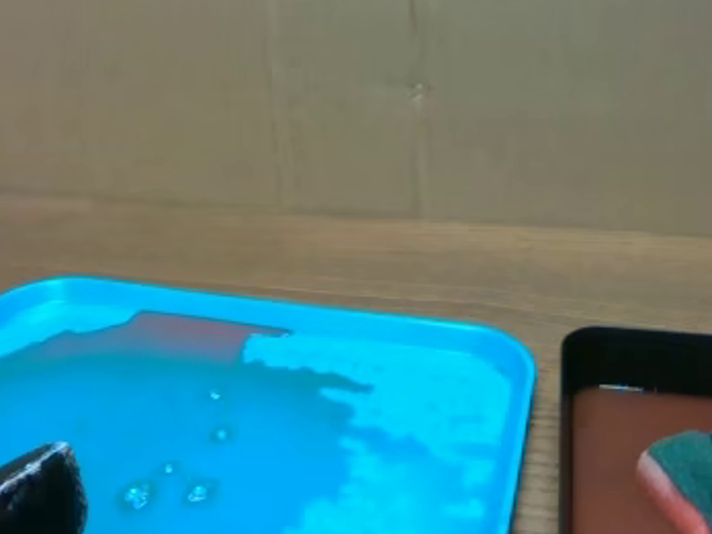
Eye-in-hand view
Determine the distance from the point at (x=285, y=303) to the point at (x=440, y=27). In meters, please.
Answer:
roughly 0.284 m
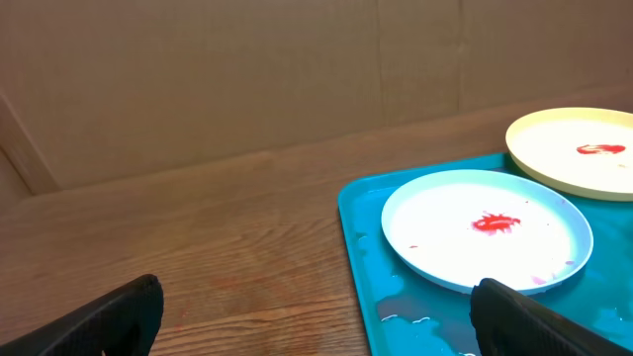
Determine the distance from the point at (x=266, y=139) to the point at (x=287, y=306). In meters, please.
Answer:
roughly 0.387 m
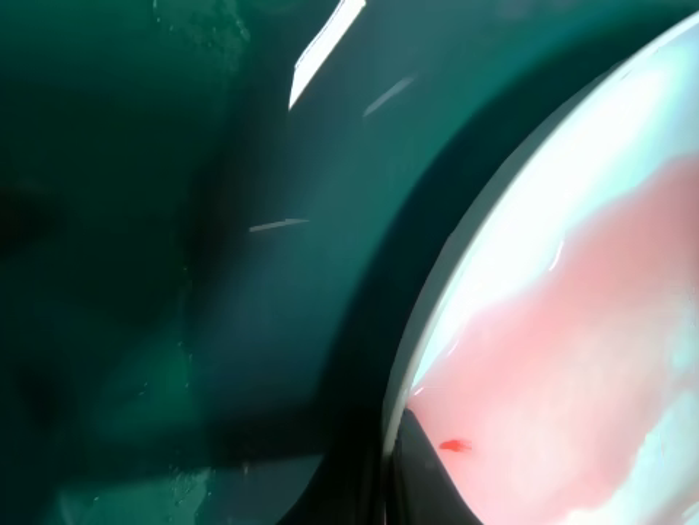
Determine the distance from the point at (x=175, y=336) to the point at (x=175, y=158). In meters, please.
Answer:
roughly 0.030 m
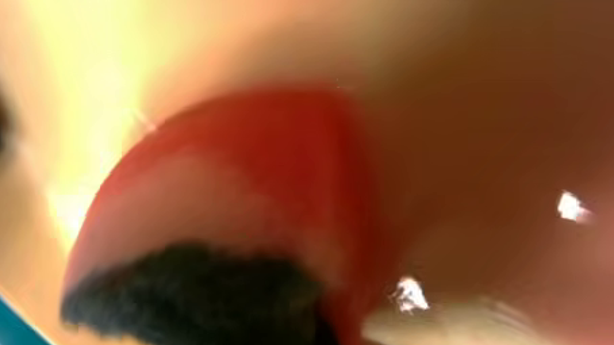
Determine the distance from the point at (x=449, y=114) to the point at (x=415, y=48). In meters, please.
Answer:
roughly 0.012 m
